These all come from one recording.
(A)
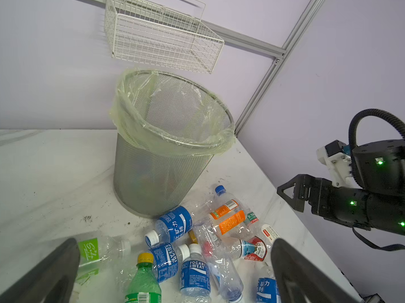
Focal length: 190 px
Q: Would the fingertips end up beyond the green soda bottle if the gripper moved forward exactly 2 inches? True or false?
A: False.
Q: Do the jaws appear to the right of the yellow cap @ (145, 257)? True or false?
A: True.
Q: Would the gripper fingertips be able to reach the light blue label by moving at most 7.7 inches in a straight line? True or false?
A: False.
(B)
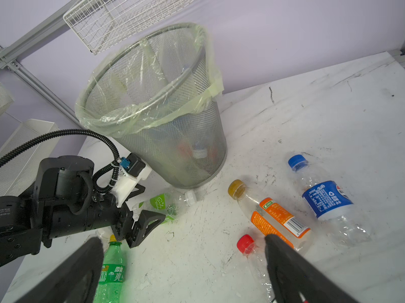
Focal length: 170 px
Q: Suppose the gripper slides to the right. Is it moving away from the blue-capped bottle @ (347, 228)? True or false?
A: False.
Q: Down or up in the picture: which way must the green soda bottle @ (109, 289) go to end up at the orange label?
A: up
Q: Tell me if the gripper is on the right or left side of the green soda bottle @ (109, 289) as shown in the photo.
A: right
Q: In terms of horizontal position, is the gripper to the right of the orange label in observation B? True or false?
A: False.
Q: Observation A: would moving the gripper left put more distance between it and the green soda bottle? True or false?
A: False.
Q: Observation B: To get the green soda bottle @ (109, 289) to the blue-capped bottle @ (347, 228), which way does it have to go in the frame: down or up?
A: up
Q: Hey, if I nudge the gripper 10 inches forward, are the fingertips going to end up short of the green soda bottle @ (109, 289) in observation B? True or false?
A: False.
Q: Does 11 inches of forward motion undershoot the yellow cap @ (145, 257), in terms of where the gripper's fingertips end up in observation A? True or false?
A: False.
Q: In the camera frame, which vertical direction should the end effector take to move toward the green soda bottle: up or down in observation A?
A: down
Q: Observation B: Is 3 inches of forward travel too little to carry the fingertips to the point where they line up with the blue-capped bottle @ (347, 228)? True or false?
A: True.
